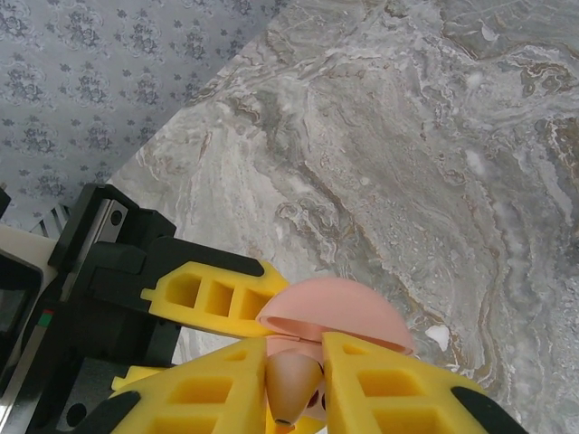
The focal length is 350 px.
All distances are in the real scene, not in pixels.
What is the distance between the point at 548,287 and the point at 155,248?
1.043 feet

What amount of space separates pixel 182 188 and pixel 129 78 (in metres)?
0.226

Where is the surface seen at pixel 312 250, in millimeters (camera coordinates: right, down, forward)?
(24, 37, 394)

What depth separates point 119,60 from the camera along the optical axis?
1.826 feet

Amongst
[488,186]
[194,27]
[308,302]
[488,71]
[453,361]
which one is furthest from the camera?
[194,27]

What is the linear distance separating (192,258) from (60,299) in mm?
46

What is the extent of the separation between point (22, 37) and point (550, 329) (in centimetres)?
68.5

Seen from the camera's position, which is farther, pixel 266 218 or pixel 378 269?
pixel 266 218

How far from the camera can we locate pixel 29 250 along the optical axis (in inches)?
4.52

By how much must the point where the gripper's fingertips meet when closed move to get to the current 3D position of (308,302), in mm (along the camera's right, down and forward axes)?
(4, -12, 6)

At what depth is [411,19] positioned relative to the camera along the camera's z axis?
1.580ft

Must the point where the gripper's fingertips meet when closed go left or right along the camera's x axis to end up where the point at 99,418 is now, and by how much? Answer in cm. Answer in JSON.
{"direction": "left", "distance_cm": 3.2}

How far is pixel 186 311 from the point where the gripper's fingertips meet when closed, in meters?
0.040

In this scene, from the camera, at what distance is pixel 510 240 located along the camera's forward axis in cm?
31.9

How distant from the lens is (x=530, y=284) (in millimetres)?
299

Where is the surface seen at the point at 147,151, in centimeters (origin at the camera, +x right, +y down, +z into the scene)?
(-24.0, -11.1, 59.1)

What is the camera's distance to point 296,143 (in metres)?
0.469

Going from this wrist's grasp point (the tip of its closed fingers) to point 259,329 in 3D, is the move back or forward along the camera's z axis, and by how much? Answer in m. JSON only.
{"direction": "forward", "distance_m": 0.021}

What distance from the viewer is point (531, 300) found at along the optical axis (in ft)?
0.963

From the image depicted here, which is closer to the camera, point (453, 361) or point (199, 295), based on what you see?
point (199, 295)

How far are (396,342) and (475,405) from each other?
40 millimetres

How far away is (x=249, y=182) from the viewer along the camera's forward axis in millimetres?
473

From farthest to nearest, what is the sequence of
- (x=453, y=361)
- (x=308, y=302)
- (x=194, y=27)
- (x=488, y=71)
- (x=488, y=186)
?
(x=194, y=27), (x=488, y=71), (x=488, y=186), (x=453, y=361), (x=308, y=302)

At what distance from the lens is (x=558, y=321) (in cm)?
28.1

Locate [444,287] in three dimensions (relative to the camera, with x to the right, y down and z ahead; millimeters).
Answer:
(142, 65, 325)

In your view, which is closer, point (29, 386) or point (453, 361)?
point (29, 386)

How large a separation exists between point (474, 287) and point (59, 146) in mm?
632
